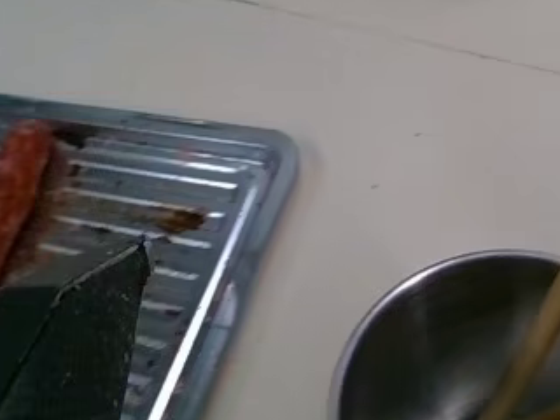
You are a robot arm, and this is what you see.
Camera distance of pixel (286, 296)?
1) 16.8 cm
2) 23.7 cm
2
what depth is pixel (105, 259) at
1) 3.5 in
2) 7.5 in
1
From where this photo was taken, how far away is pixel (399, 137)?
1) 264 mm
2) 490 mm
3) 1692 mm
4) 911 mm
1
